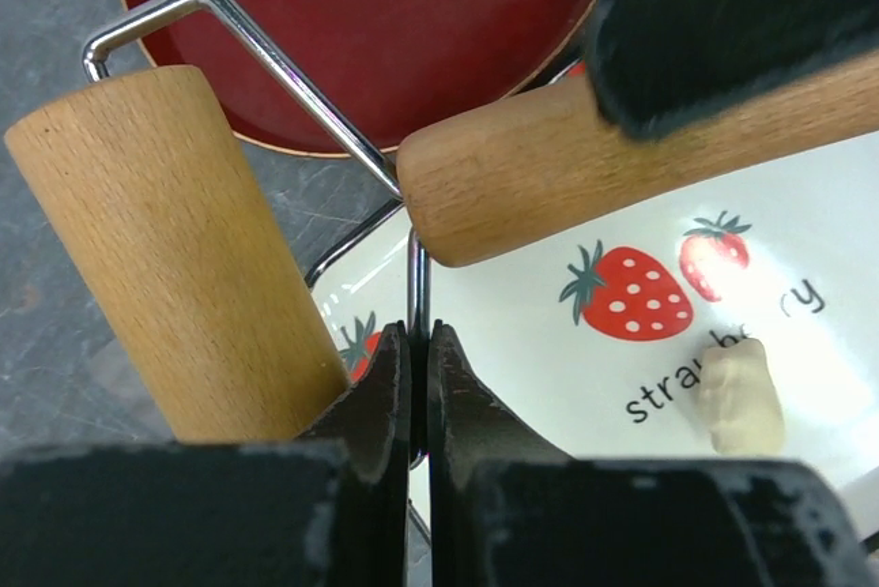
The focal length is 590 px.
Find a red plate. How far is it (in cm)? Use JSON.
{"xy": [419, 22], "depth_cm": 32.9}
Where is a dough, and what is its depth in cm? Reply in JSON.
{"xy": [740, 410], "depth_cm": 26.1}
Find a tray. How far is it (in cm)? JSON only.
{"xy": [868, 213], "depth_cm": 27.7}
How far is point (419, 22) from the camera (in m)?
0.329
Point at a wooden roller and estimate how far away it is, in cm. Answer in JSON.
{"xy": [127, 154], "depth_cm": 10.6}
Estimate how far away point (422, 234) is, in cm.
10.9
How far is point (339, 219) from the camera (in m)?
0.340
